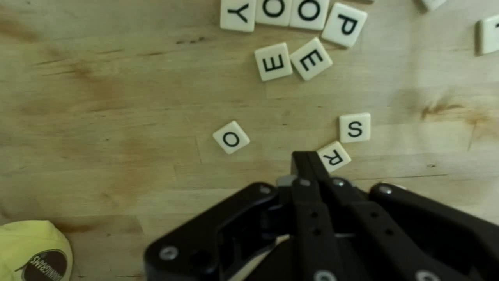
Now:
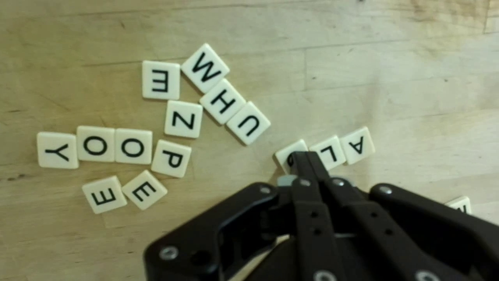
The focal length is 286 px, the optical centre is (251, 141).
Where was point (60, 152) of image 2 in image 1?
[240, 12]
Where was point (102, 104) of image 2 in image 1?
out of view
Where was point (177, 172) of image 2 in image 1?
[348, 40]
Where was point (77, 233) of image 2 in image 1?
[242, 101]
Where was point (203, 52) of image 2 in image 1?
out of view
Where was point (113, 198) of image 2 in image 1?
[281, 65]
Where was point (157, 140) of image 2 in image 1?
[333, 2]
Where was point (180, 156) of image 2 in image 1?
[354, 21]
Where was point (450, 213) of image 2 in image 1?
on the gripper
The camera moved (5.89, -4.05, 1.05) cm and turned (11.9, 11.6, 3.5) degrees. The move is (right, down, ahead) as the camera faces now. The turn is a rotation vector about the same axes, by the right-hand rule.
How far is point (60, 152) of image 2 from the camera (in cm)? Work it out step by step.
In image 1: (240, 12)
Lens distortion: small
Without the rotation = (240, 12) rotated by (-11.9, -11.6, -3.5) degrees = (177, 78)
Shift in x = 177 − 60 = 117 px
Pixels from centre = 177 − 251 = -74 px
Depth = (focal length × move right − pixels from centre × move ahead) ÷ shift = (286 × 5.89 − (-74) × 1.05) ÷ 117 = (1684.54 − (-77.7)) ÷ 117 = 1762.24 ÷ 117 = 15.1 cm
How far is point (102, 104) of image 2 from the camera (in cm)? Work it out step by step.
In image 1: out of view, so can't triangulate
Estimated depth ≈ 15.0 cm
